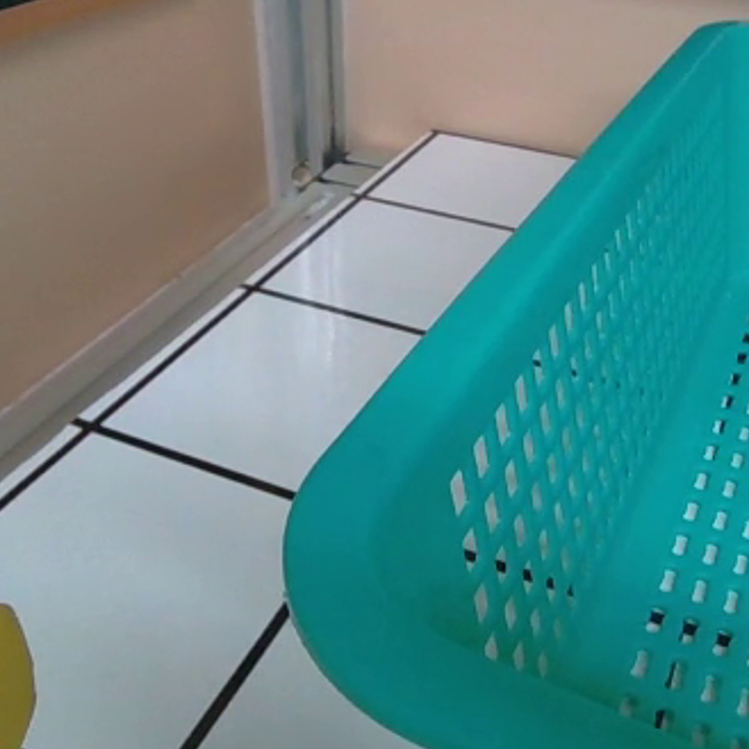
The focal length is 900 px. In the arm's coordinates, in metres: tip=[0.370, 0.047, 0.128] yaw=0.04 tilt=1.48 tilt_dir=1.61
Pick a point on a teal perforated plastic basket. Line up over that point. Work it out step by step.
Teal perforated plastic basket: pixel (556, 433)
Going straight down, the gripper lands at: (465, 744)
Offset right in the picture ≈ 0.022 m
Offset up in the picture ≈ 0.101 m
Picture right, in the arm's axes = (cos(yaw), sin(yaw)) = (cos(0.04), sin(0.04)) = (0.999, 0.040)
Picture up, in the arm's axes = (-sin(yaw), cos(yaw)) = (-0.040, 0.999)
Move = offset right × picture right + offset up × picture up = 0.022 × (0.999, 0.040) + 0.101 × (-0.040, 0.999) = (0.018, 0.102) m
Goal = tip + move = (0.370, 0.047) + (0.018, 0.102) = (0.388, 0.149) m
Distance to move = √(0.018² + 0.102²) = 0.104 m
Lined up to begin with (within 0.02 m)? 0.104 ≥ 0.02, so no
